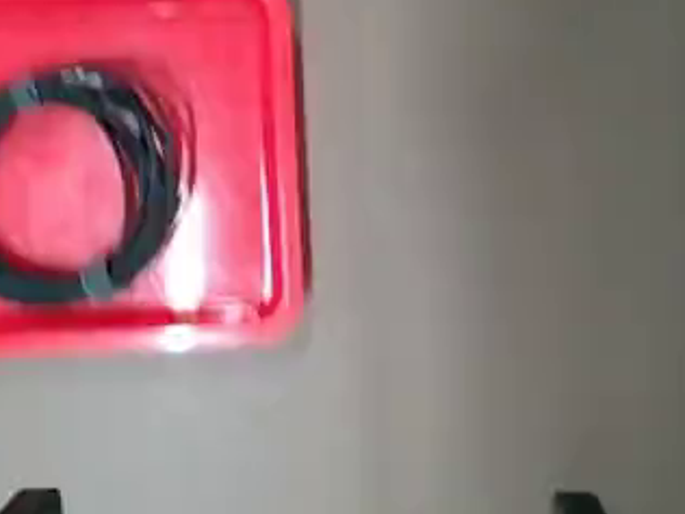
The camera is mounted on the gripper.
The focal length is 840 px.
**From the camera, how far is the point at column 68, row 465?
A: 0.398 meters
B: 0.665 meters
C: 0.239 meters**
B

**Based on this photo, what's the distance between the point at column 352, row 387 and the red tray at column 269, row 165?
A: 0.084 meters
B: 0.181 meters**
B

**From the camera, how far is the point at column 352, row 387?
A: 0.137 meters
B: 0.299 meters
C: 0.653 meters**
C

